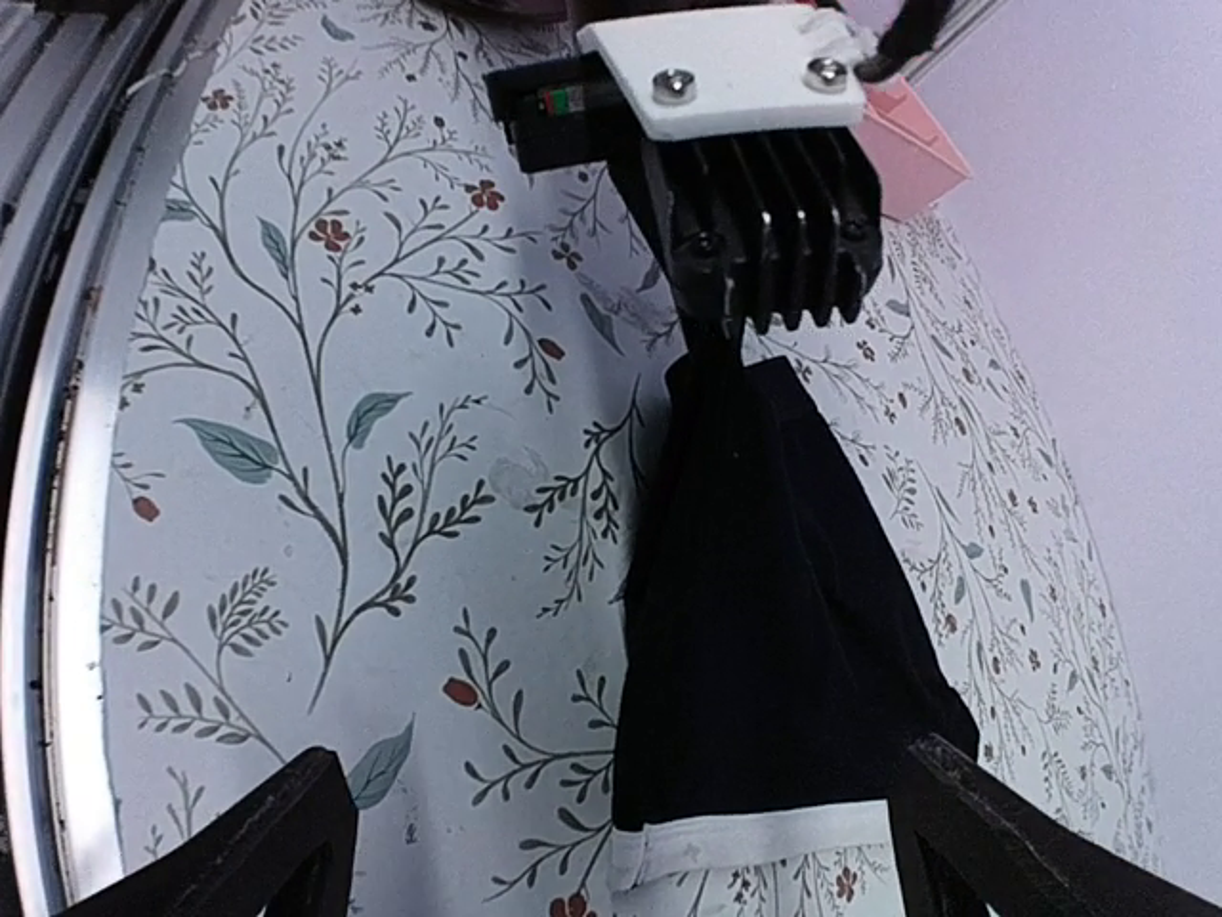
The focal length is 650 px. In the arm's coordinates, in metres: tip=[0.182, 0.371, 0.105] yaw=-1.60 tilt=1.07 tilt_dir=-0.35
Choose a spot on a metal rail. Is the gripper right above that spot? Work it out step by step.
Metal rail: at (58, 480)
Where the gripper would land: (463, 793)
Error right in the picture ≈ -0.131 m
Error up in the picture ≈ 0.062 m
Picture right, in the arm's axes = (cos(yaw), sin(yaw)) = (cos(-1.60), sin(-1.60)) = (-0.029, -1.000)
Picture up, in the arm's axes = (-sin(yaw), cos(yaw)) = (1.000, -0.029)
Move = error right · picture right + error up · picture up = -0.131 · (-0.029, -1.000) + 0.062 · (1.000, -0.029) = (0.066, 0.129) m
New position = tip + move = (0.182, 0.371) + (0.066, 0.129) = (0.248, 0.500) m
Length of the move = √(0.066² + 0.129²) = 0.145 m
Lined up (within 0.02 m)? 0.145 ≥ 0.02, so no
